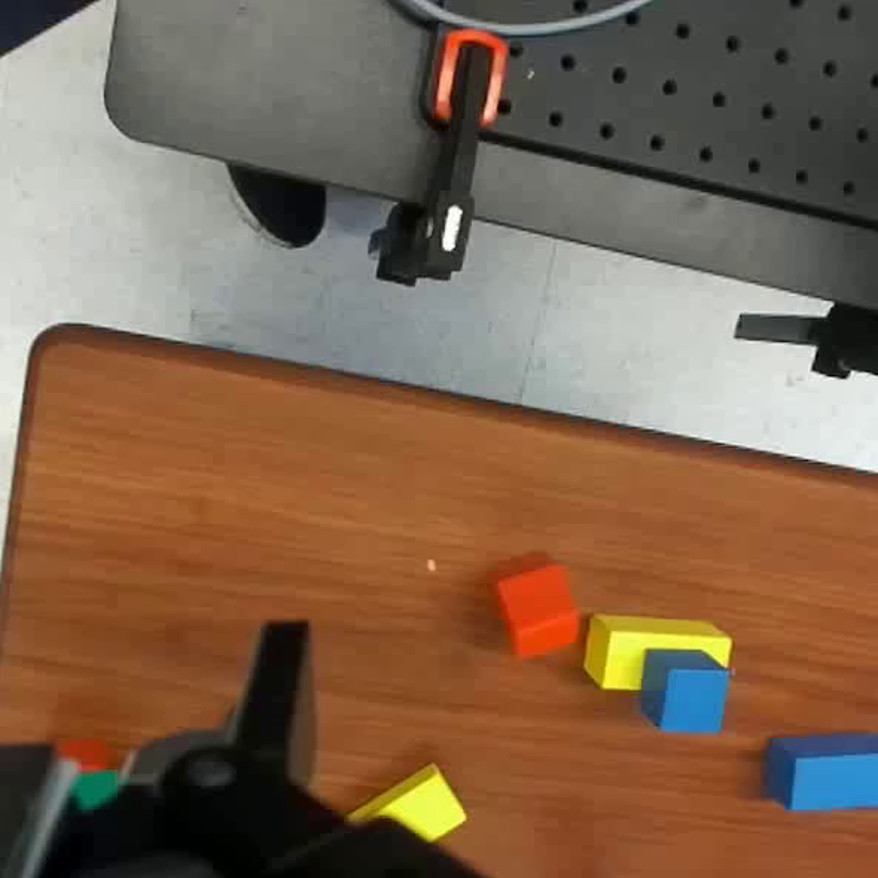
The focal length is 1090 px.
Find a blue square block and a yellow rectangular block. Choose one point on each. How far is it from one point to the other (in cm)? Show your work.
Blue square block: at (834, 771), depth: about 55.0 cm
Yellow rectangular block: at (622, 634), depth: about 51.9 cm
Difference in the image plane: about 13.3 cm
Depth difference = 55.0 - 51.9 = 3.1 cm
Distance = sqrt(difference in the image plane^2 + depth difference^2) = sqrt(13.3^2 + 3.1^2) = 13.7 cm
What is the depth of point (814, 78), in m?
0.529
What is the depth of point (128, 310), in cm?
119.4
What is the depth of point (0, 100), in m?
1.127
